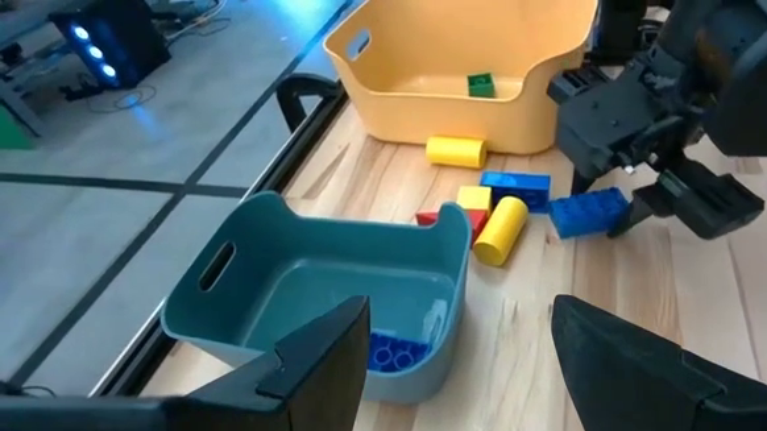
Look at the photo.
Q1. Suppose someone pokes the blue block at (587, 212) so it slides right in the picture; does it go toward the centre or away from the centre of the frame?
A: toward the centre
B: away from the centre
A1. B

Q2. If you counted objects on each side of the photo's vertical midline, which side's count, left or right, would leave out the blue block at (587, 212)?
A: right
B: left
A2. B

